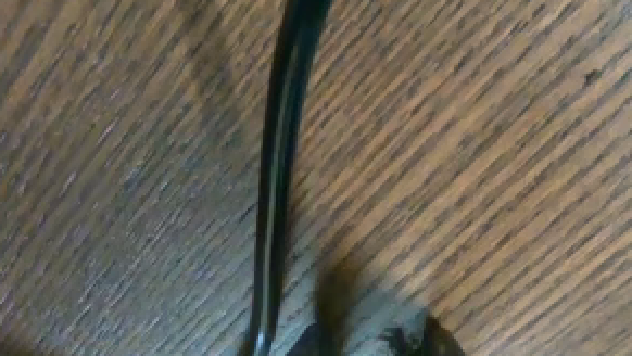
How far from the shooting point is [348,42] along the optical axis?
79 millimetres

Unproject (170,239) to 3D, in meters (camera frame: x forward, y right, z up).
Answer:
(0.096, -0.019, -0.008)

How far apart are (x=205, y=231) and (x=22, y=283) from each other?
0.029m

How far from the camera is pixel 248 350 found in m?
0.103

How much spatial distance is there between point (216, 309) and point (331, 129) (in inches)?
1.29

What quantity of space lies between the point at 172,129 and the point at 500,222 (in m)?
0.042

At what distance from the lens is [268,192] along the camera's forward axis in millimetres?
89

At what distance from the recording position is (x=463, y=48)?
0.077 m

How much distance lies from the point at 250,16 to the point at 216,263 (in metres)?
0.035

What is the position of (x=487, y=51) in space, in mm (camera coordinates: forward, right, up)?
(76, 19, 14)

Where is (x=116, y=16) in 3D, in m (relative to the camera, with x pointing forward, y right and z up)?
(0.082, -0.023, 0.019)

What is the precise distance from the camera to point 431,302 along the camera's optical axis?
0.094 metres

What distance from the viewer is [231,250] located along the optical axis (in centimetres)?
9.5

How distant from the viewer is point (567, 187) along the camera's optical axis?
0.083 m

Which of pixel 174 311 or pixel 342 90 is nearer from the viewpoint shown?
pixel 342 90

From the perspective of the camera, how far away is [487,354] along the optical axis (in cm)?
9.7

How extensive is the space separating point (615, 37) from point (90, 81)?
0.201ft

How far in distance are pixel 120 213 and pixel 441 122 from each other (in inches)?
1.72

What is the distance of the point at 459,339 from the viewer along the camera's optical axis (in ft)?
0.317
